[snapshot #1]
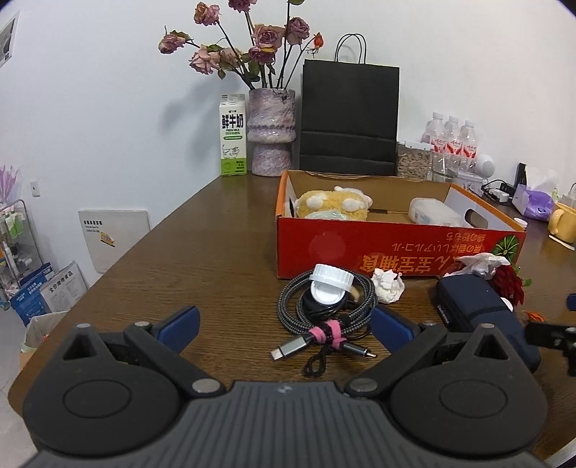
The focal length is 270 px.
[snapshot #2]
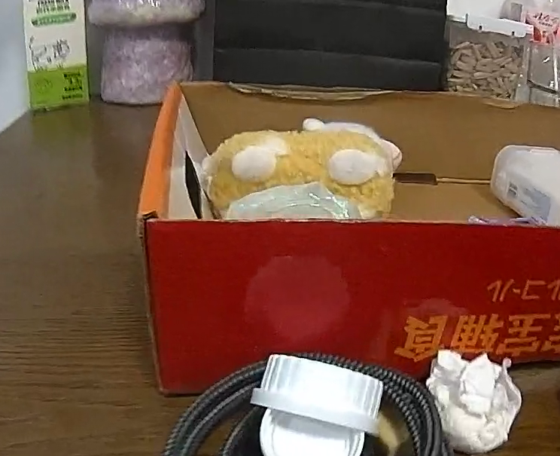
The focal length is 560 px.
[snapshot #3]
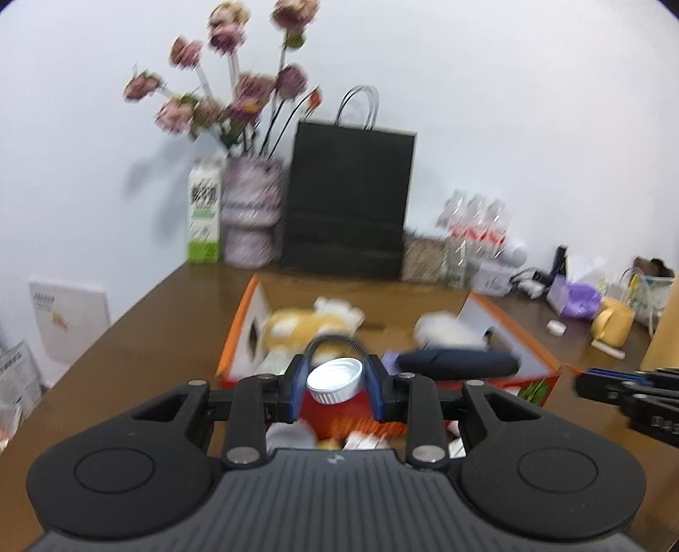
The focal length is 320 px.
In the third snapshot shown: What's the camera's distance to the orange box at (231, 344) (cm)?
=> The orange box at (231, 344) has a depth from the camera of 25.4 centimetres.
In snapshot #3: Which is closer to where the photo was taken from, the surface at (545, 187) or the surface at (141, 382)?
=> Comparing the surface at (545, 187) with the surface at (141, 382), the nearer to the camera is the surface at (141, 382).
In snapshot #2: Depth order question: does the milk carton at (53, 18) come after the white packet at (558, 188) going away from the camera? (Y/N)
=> Y
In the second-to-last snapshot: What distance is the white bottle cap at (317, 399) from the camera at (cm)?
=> The white bottle cap at (317, 399) sits 15.3 centimetres from the camera.
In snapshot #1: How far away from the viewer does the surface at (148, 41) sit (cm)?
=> The scene depth at the surface at (148, 41) is 64.5 centimetres.
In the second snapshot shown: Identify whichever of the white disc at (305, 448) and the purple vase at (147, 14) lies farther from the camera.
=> Ranking the white disc at (305, 448) and the purple vase at (147, 14) by depth, the farther comes out as the purple vase.
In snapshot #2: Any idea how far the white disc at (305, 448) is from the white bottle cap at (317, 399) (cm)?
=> The white disc at (305, 448) and the white bottle cap at (317, 399) are 1.4 centimetres apart.
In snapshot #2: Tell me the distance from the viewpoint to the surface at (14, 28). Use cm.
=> Looking through the camera, the surface at (14, 28) is about 67.1 centimetres away.
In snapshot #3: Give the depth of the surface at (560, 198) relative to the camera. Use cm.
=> The surface at (560, 198) lies at roughly 76.5 centimetres from the camera.
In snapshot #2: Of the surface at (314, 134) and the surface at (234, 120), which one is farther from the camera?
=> From the camera's viewpoint, the farther of the surface at (234, 120) and the surface at (314, 134) is the surface at (234, 120).
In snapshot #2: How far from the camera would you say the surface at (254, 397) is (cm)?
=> The surface at (254, 397) lies at roughly 16.1 centimetres from the camera.
